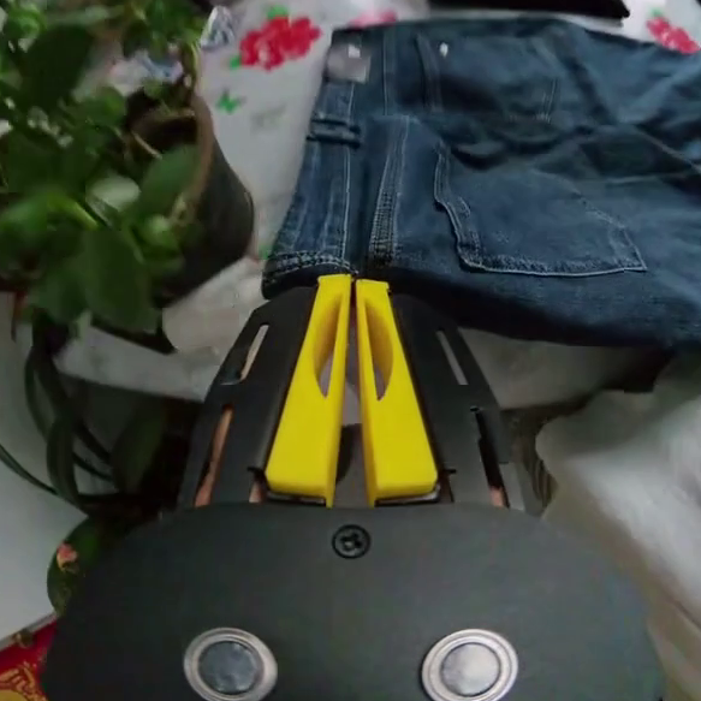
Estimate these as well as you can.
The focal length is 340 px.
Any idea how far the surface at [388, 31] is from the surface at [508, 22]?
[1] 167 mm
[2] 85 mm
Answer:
1
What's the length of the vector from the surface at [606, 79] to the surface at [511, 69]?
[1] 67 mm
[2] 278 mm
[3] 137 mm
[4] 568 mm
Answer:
3
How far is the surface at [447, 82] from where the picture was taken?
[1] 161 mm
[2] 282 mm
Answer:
2
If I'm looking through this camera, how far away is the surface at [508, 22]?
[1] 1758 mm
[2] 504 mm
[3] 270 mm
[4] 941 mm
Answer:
3
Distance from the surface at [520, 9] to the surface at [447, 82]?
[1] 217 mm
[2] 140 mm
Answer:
1
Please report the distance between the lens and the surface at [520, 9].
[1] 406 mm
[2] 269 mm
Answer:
2
